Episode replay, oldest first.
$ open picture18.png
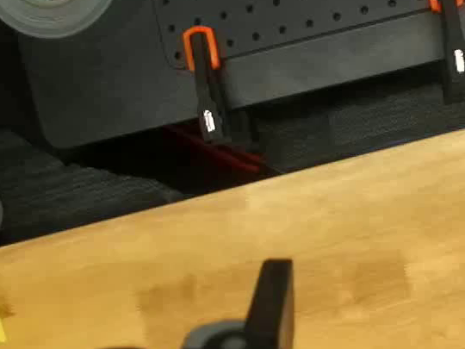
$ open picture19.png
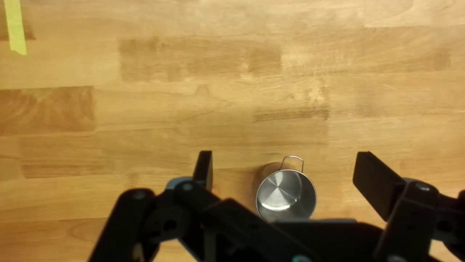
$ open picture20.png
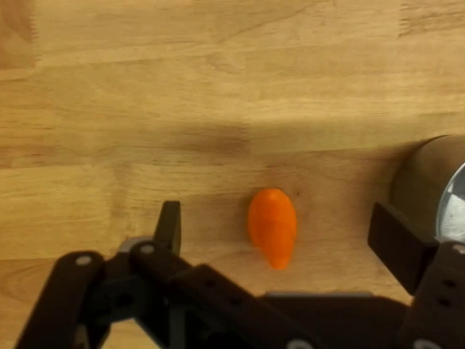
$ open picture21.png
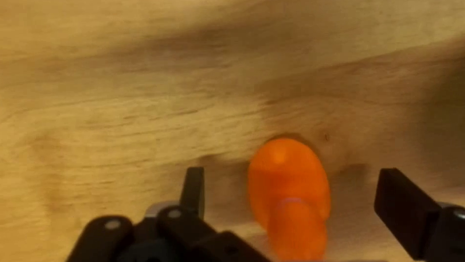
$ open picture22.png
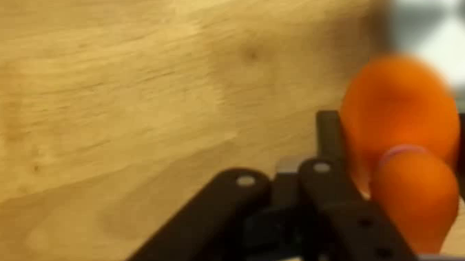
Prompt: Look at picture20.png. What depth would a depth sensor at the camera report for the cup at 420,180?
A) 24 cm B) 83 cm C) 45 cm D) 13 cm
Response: A) 24 cm

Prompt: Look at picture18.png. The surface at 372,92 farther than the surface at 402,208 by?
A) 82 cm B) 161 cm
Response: A) 82 cm

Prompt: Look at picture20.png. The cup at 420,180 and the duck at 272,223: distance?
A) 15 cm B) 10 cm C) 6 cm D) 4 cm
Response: B) 10 cm

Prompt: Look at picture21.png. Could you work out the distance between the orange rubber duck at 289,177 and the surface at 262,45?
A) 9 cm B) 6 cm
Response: B) 6 cm

